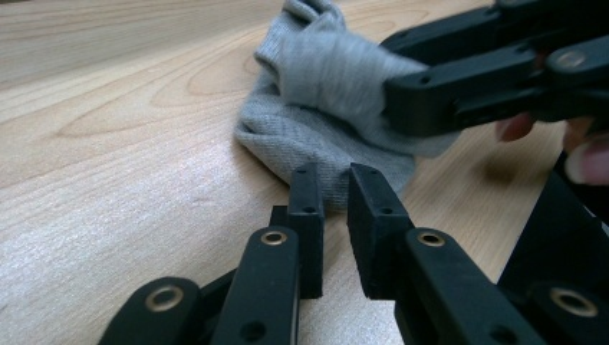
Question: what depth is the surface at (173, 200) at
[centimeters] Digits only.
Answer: 9.9

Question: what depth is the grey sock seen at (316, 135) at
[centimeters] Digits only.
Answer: 10.1

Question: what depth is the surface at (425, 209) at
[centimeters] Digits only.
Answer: 13.1

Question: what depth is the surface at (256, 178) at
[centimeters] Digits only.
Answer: 11.3

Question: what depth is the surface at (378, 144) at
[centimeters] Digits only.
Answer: 10.9

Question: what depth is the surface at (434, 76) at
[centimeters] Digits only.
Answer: 8.9

